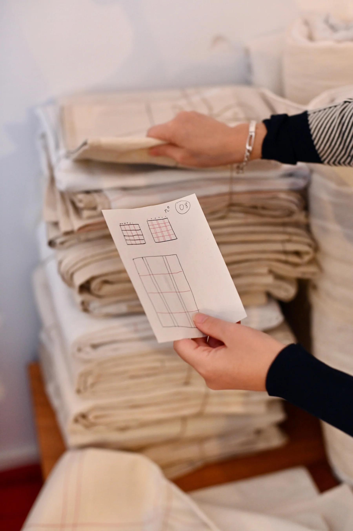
From the image, the width of the navy blue cuff @ (289, 139) is estimated at 0.077 meters.
